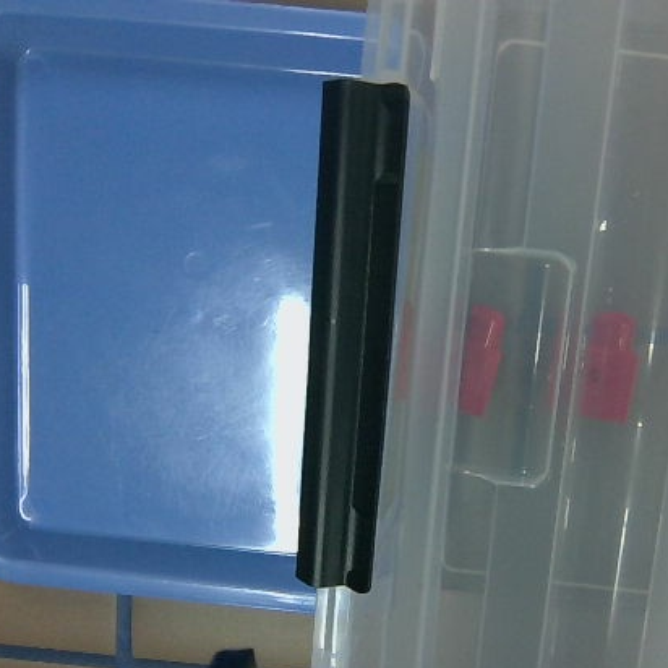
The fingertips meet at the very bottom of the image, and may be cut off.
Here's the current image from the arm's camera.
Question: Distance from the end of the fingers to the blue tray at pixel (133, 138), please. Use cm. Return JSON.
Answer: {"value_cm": 37.2}

